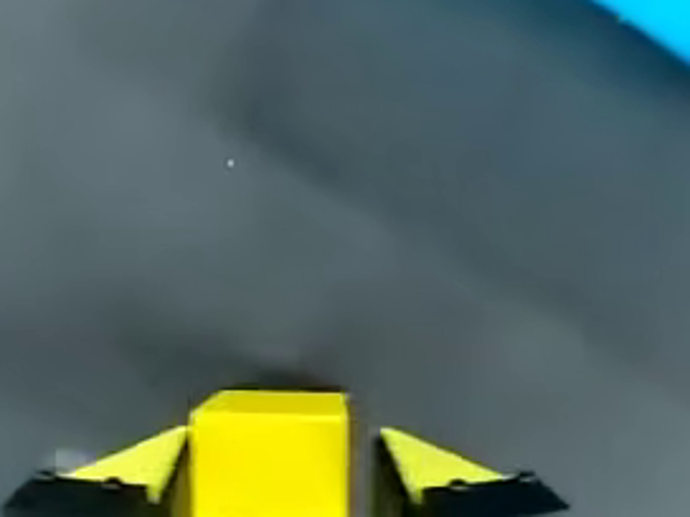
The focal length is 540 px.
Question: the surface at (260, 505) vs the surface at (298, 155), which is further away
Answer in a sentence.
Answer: Looking at the surface at (260, 505) and the surface at (298, 155), the one further back is the surface at (298, 155).

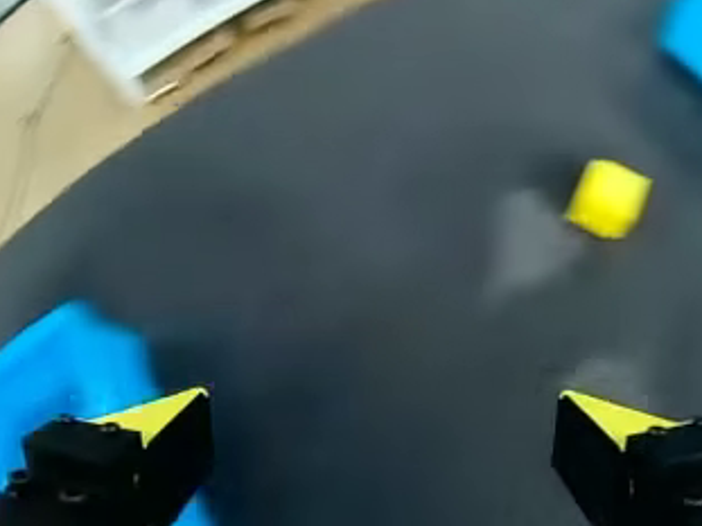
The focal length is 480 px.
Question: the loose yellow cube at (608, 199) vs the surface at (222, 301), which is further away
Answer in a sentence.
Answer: Looking at the loose yellow cube at (608, 199) and the surface at (222, 301), the one further back is the surface at (222, 301).

